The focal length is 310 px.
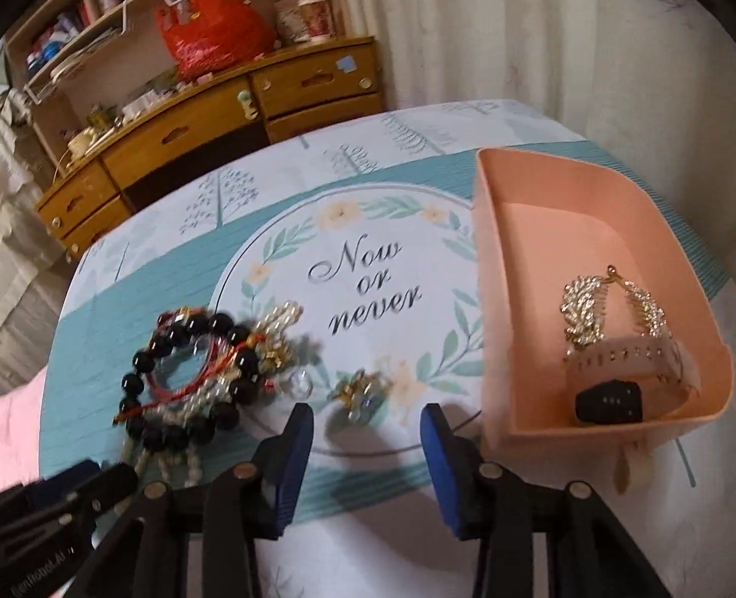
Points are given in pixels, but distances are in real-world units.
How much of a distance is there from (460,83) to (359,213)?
0.498 m

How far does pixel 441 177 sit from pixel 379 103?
28.87 inches

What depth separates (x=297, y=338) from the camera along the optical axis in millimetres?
164

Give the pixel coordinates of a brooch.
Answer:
(358,392)

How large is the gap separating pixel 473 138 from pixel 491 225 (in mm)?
203

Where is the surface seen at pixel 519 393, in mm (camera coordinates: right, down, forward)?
(69, 42, 126)

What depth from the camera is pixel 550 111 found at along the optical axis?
354 millimetres

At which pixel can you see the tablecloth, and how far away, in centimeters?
(366, 565), 9.3 centimeters

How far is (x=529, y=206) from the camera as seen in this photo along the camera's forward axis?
203 millimetres

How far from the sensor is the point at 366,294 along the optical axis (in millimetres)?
175

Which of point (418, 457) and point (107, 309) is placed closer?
point (418, 457)

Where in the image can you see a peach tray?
(493,305)

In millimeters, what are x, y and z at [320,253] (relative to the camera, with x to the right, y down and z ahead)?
(-30, -30, 201)

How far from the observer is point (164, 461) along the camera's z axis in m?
0.126

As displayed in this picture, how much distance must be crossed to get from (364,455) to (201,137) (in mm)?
905

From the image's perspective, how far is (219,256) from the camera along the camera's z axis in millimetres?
218

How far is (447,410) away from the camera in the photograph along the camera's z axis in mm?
130

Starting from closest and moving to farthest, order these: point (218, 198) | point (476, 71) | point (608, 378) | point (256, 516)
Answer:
1. point (256, 516)
2. point (608, 378)
3. point (218, 198)
4. point (476, 71)

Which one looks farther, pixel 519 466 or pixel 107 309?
pixel 107 309

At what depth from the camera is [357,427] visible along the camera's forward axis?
131 millimetres
